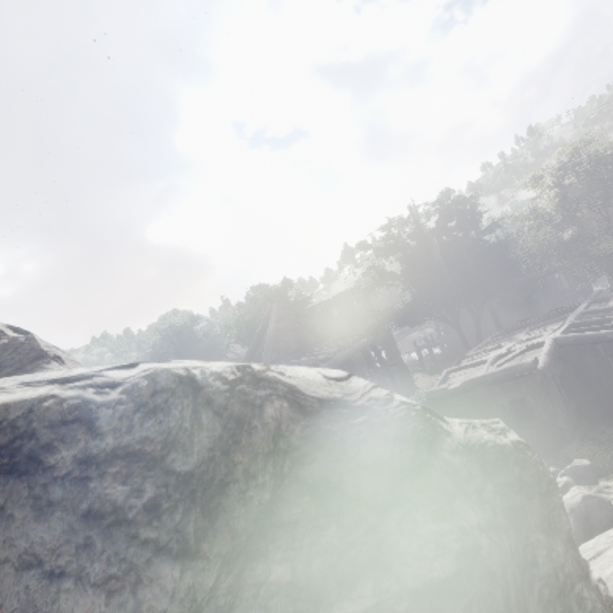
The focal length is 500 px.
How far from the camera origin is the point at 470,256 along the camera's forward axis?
34.0 m

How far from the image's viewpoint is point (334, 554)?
1344 mm

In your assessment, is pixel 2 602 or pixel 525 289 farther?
pixel 525 289

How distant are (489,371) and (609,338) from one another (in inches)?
164

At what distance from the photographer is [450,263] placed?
34.2 m

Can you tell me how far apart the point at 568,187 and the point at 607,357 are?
547 inches

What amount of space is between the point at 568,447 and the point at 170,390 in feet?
55.6

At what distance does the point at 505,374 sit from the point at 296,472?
54.6ft

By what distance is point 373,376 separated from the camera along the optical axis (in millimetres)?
30212

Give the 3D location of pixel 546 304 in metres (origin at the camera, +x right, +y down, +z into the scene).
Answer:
(18.23, -0.09, 36.78)

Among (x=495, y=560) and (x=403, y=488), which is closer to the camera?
(x=495, y=560)

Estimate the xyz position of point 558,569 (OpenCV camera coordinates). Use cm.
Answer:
(106, 111, 191)

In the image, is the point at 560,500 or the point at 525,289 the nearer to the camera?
the point at 560,500

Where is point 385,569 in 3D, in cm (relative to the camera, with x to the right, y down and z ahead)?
(22, 73, 130)

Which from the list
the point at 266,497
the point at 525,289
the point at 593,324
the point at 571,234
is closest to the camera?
the point at 266,497

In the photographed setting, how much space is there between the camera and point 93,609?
110cm

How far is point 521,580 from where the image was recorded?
1586 millimetres

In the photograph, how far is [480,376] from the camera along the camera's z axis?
1719cm

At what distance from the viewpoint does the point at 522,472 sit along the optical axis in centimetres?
191

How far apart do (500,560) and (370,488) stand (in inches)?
16.8

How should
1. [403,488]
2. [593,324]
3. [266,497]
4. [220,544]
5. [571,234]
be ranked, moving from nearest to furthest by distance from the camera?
[220,544] < [266,497] < [403,488] < [593,324] < [571,234]

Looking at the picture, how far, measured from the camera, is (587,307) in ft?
70.6

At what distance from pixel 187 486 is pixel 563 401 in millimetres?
17506
